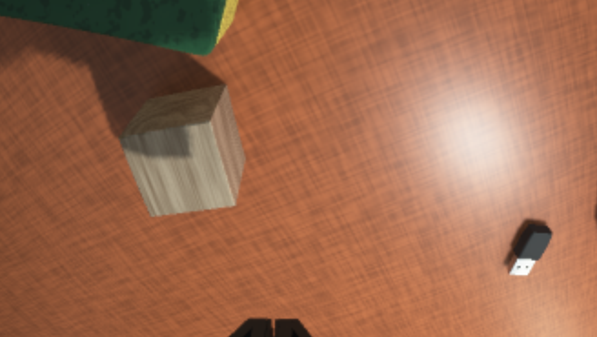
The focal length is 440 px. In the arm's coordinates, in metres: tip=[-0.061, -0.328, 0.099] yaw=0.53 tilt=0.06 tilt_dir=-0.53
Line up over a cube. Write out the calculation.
Cube: at (186, 152)
Going straight down, the gripper lands at: (283, 167)
Offset right in the image ≈ -0.029 m
Offset up in the image ≈ 0.025 m
Image right, in the arm's axes = (cos(yaw), sin(yaw)) = (cos(0.53), sin(0.53)) = (0.863, 0.506)
Image up, in the arm's axes = (-sin(yaw), cos(yaw)) = (-0.506, 0.863)
Move = offset right * image right + offset up * image up = -0.029 * (0.863, 0.506) + 0.025 * (-0.506, 0.863) = (-0.038, 0.007) m
New position = tip + move = (-0.061, -0.328) + (-0.038, 0.007) = (-0.099, -0.321) m
Distance to move = sqrt((-0.038)^2 + 0.007^2) = 0.039 m
Lined up before the move (within 0.02 m)? 0.039 >= 0.02, so no
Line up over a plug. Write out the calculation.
Plug: at (528, 248)
Going straight down, the gripper lands at: (283, 167)
Offset right in the image ≈ 0.116 m
Offset up in the image ≈ -0.041 m
Image right, in the arm's axes = (cos(yaw), sin(yaw)) = (cos(0.53), sin(0.53)) = (0.863, 0.506)
Image up, in the arm's axes = (-sin(yaw), cos(yaw)) = (-0.506, 0.863)
Move = offset right * image right + offset up * image up = 0.116 * (0.863, 0.506) + (-0.041) * (-0.506, 0.863) = (0.121, 0.023) m
New position = tip + move = (-0.061, -0.328) + (0.121, 0.023) = (0.060, -0.305) m
Distance to move = sqrt(0.121^2 + 0.023^2) = 0.123 m
Lined up before the move (within 0.02 m)? 0.123 >= 0.02, so no
